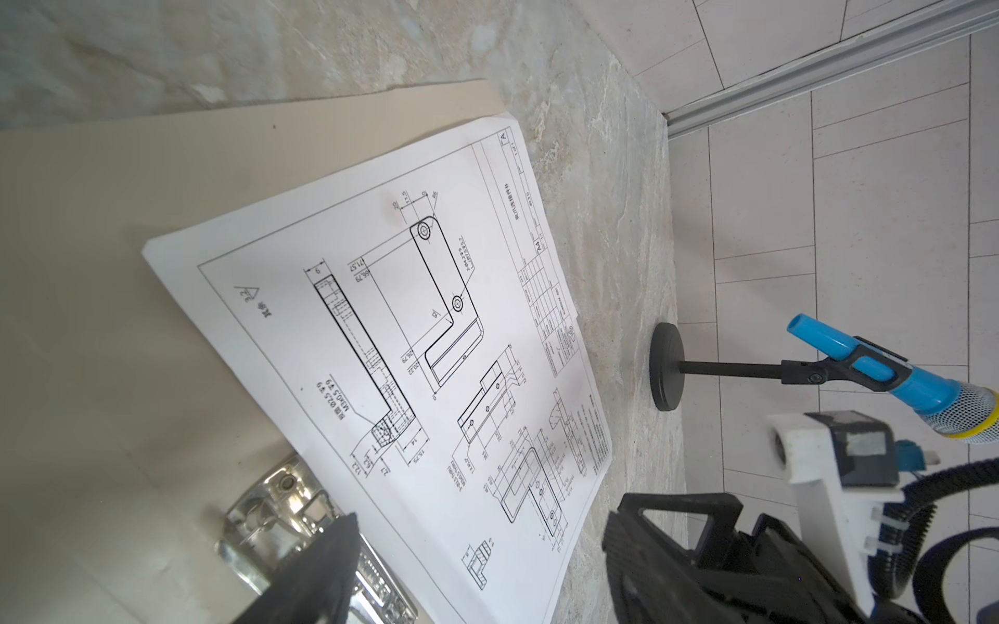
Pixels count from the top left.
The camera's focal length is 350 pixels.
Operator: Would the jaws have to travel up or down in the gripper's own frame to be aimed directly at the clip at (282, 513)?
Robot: down
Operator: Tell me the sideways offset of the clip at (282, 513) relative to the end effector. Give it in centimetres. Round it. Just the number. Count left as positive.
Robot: 7
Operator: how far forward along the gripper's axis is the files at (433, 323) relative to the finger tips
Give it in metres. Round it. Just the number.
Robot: 0.10
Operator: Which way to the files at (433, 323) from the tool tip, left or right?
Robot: left
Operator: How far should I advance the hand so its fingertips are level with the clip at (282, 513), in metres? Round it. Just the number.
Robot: 0.02
